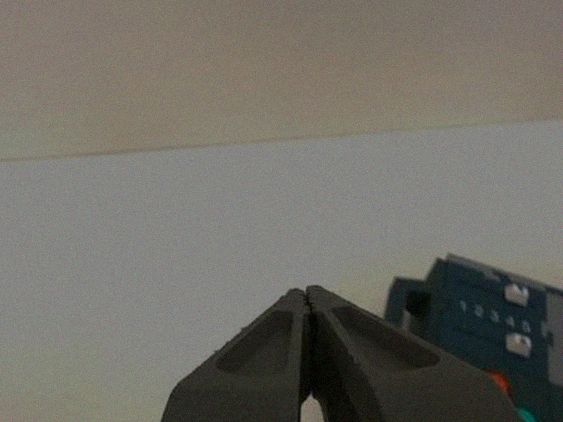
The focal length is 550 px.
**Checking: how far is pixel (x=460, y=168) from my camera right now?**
77.2 cm or so.

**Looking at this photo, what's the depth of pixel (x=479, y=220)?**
The camera is 70.8 cm from pixel (x=479, y=220).

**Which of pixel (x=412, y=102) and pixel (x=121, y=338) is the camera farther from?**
It's pixel (x=412, y=102).

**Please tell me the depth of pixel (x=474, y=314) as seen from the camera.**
50.2 cm.

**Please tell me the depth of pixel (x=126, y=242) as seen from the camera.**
60.5 cm, roughly.

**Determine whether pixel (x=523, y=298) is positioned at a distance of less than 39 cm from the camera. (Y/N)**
N

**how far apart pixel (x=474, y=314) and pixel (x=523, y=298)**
Estimated: 5.4 cm.

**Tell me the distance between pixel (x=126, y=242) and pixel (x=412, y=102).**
43.7 cm

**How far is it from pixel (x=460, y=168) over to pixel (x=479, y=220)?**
That's roughly 9.6 cm.

